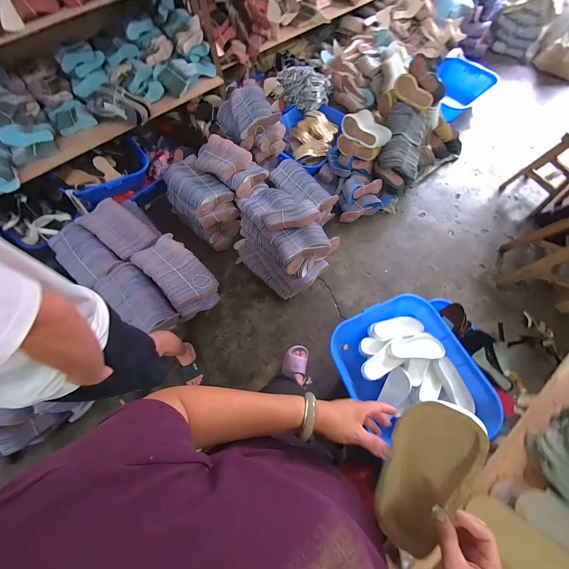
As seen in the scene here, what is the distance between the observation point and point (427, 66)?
1.418 meters

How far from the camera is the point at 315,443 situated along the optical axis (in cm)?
47.9

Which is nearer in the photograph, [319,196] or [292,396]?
[292,396]

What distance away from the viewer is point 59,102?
138.3 centimetres

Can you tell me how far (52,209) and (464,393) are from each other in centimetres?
246.4

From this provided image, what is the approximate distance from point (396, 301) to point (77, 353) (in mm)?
1180

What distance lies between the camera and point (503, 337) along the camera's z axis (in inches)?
54.20

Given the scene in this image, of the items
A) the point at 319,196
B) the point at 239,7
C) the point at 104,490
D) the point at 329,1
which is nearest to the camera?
the point at 104,490

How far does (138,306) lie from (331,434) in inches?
43.32

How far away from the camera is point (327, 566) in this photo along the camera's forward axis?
17.8 cm

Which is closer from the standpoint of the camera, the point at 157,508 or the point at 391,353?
the point at 157,508

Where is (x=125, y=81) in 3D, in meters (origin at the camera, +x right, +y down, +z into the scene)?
(-0.907, -1.161, 1.447)

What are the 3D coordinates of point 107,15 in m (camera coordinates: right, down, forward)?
(-0.937, -1.424, 1.344)

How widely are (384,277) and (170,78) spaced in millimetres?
1711

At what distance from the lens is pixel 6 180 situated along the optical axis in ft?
3.935

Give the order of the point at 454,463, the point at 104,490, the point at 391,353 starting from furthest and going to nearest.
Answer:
the point at 391,353, the point at 454,463, the point at 104,490

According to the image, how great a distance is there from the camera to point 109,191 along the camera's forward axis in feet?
5.057

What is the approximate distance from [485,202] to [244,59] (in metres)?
1.906

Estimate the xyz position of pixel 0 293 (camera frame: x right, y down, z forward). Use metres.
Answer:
(-0.331, 0.010, 0.296)

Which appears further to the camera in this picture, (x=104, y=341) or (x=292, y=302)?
(x=292, y=302)

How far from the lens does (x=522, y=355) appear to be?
1.341m

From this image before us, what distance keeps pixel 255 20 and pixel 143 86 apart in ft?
2.888

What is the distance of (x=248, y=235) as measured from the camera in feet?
4.146
